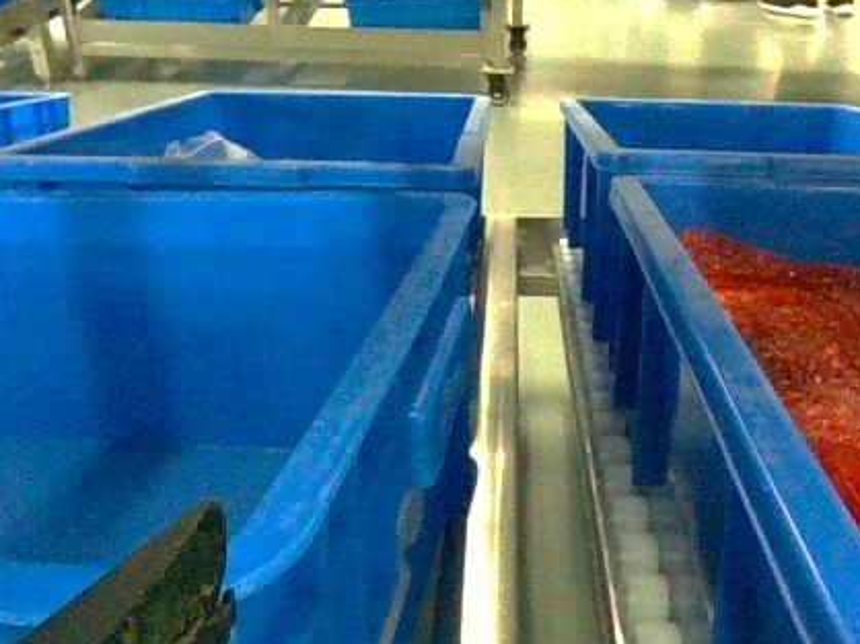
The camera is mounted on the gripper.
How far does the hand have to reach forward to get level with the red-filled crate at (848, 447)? 20.6 cm
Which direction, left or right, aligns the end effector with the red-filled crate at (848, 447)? right
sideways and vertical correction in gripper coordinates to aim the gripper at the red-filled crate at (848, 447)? right: 13.8 cm, down: 14.6 cm
